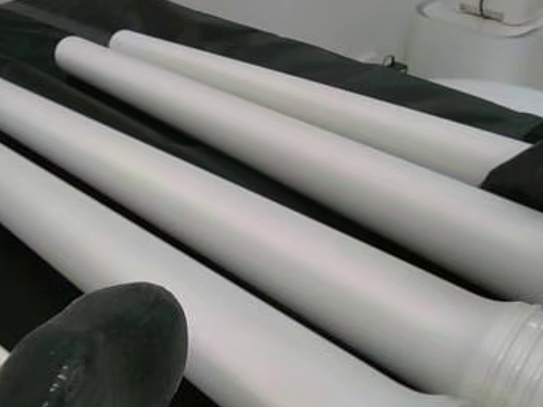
[request] From the camera, how far is the point at (44, 104)?
A) 167 mm
B) 347 mm
[reply] B
[request] From the camera, how far is the point at (144, 293)?
A) 401 mm
B) 818 mm
C) 96 mm
D) 196 mm
[reply] C
[request] From the camera, how far is the point at (223, 359)?
A) 403 mm
B) 45 mm
C) 94 mm
D) 194 mm
[reply] D
